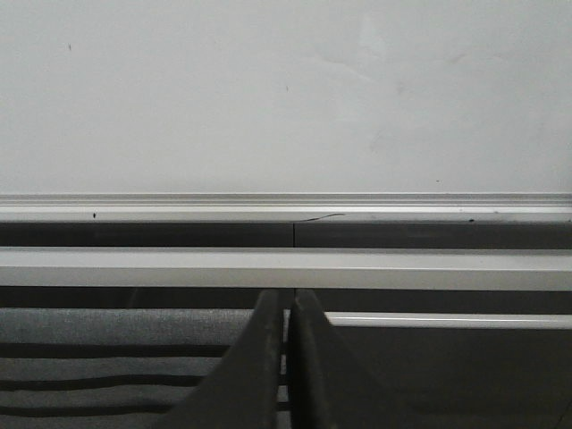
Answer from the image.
**Question:** Work out how the tool tip must move in its own frame to touch the board at x=286, y=90. Give it in inches. Digits only. Count right and down and forward as positive.
**Answer:** 0.1, -1.7, 5.2

